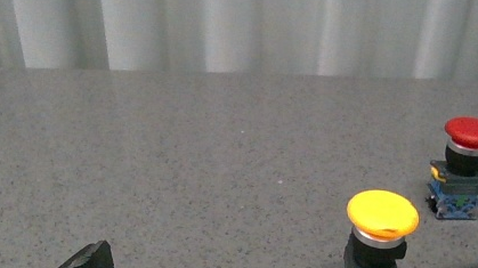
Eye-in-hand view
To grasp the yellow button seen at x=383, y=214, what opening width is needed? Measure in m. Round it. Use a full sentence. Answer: A gripper closing on the yellow button seen at x=383, y=214 needs an opening of about 0.04 meters.
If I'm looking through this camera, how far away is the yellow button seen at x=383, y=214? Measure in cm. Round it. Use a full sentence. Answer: The distance from the camera to the yellow button seen at x=383, y=214 is 25 centimeters.
